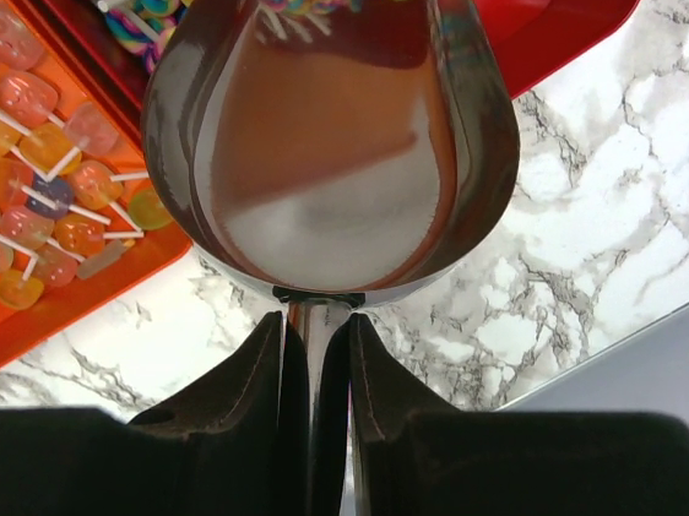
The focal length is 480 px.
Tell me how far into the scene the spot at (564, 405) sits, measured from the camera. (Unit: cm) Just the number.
42.4
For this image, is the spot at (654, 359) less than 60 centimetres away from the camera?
Yes.
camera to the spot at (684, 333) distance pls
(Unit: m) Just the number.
0.418
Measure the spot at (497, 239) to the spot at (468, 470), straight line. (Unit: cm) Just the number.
28.6
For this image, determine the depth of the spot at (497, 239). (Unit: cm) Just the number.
30.3
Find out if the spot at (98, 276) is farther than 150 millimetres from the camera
Yes.
